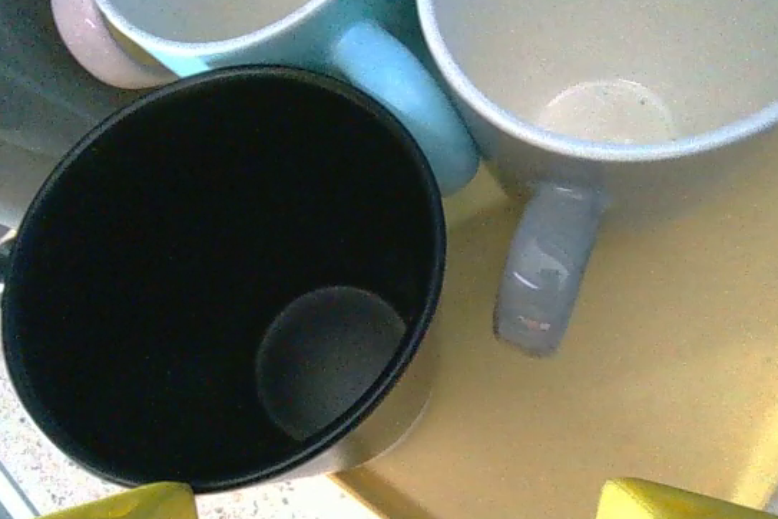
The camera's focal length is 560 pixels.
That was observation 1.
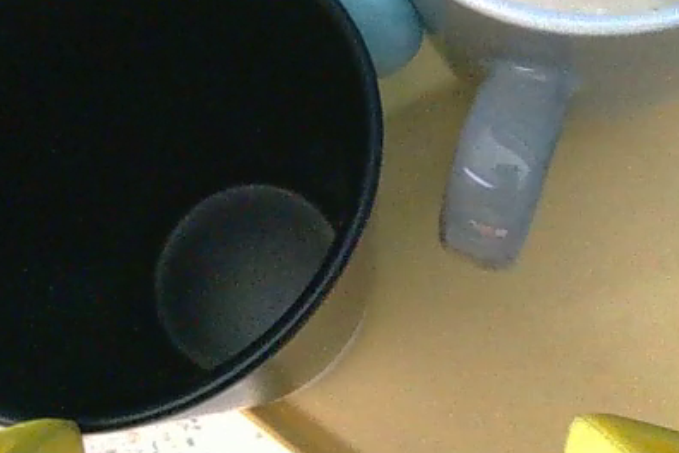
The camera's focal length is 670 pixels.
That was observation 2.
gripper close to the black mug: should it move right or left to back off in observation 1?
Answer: right
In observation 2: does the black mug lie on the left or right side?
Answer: left
